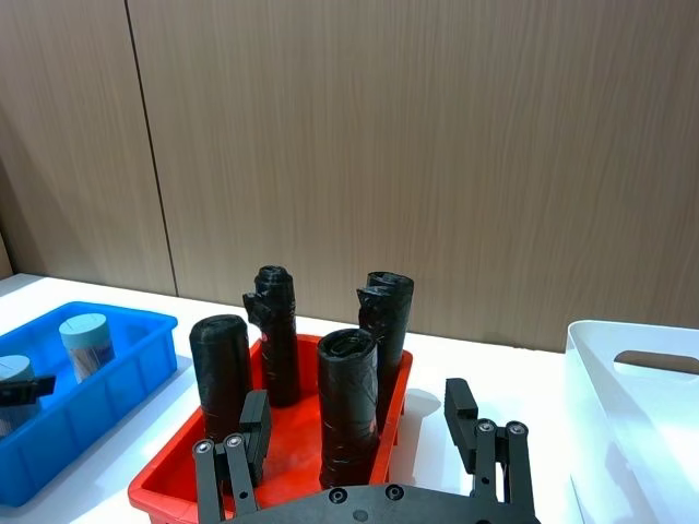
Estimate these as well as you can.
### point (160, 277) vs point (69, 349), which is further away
Point (160, 277) is further away.

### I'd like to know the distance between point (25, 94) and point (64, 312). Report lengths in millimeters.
Straight line: 399 millimetres.

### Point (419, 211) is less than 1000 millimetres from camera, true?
yes

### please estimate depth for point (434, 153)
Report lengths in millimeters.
The depth is 544 millimetres.

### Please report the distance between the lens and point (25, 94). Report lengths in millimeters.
That's 700 millimetres.

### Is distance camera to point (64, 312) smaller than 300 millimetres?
no

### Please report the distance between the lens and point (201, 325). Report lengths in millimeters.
336 millimetres from the camera.

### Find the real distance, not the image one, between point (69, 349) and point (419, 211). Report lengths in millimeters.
It's about 459 millimetres.

